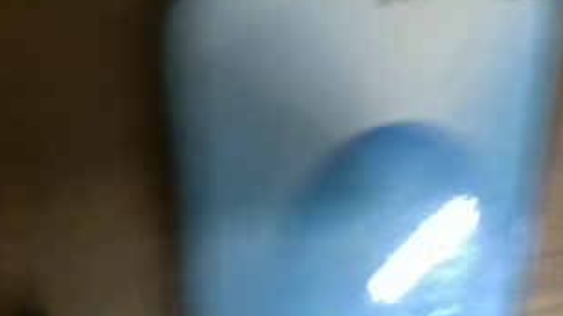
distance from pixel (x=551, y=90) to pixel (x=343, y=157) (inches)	2.3
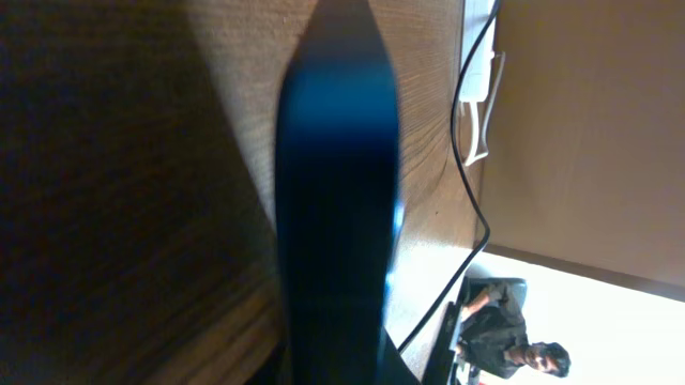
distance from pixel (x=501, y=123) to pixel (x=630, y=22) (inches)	9.4
